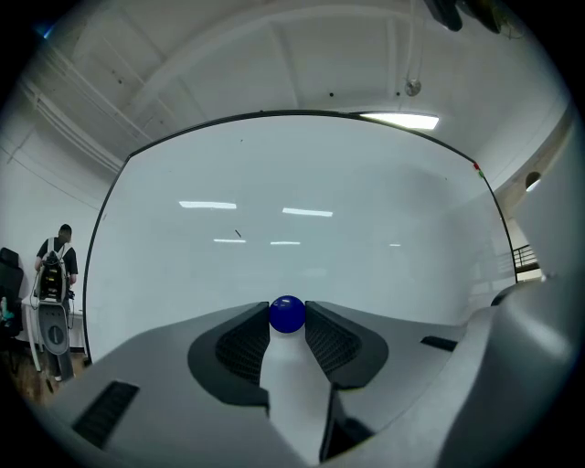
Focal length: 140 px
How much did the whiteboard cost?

Can't tell from the photo

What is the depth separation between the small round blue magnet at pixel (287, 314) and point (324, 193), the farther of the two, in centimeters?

6.0 centimetres

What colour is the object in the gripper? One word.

Blue

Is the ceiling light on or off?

On

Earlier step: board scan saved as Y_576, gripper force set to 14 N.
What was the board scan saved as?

Y_576

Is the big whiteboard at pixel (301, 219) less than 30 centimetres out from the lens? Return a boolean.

true

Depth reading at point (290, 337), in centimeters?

11.2 centimetres

